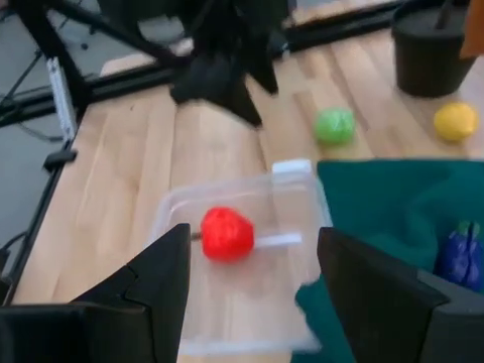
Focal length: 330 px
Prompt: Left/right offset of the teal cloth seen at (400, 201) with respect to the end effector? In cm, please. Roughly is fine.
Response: right: 19 centimetres

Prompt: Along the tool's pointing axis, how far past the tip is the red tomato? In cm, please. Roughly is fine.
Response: about 20 centimetres

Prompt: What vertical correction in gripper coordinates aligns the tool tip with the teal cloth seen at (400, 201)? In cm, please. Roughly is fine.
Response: down: 9 centimetres

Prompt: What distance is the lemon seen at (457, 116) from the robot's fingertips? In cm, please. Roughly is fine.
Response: about 39 centimetres

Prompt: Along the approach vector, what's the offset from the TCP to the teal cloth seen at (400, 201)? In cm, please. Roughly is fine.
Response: about 23 centimetres

